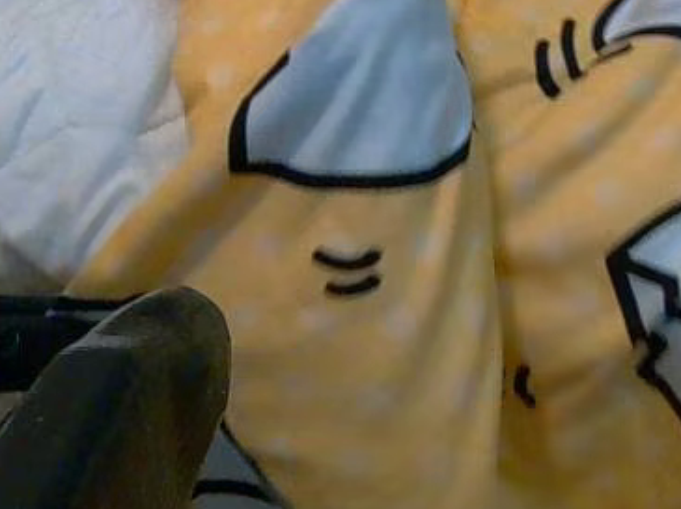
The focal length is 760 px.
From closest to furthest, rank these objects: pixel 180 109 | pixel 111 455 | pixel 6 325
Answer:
1. pixel 111 455
2. pixel 6 325
3. pixel 180 109

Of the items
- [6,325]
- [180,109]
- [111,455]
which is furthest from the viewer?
[180,109]

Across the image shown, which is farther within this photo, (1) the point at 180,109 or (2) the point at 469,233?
(1) the point at 180,109

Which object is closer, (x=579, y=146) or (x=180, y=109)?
(x=579, y=146)

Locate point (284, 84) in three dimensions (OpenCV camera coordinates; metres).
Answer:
(-0.018, -0.057, 0.257)

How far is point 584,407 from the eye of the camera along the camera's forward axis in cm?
27.8

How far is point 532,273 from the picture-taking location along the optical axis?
0.907ft

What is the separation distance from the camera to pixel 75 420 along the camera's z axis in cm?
6.9

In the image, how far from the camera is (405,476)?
282 mm

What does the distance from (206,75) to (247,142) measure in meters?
0.077

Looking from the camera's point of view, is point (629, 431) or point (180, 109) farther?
point (180, 109)

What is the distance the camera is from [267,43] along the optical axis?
1.027 feet

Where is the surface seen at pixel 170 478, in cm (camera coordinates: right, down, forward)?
(-1.8, 2.4, 8.3)

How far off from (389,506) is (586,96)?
6.91 inches

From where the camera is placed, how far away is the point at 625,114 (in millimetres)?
276

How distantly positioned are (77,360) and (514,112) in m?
0.248

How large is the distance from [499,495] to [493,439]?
27mm

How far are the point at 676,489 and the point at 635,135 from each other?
0.135 meters

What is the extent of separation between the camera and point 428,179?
0.878ft

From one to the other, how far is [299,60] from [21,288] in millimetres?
243

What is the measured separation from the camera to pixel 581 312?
0.881 ft

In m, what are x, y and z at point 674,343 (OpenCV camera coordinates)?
(0.119, 0.032, 0.257)

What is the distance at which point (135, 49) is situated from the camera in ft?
1.354
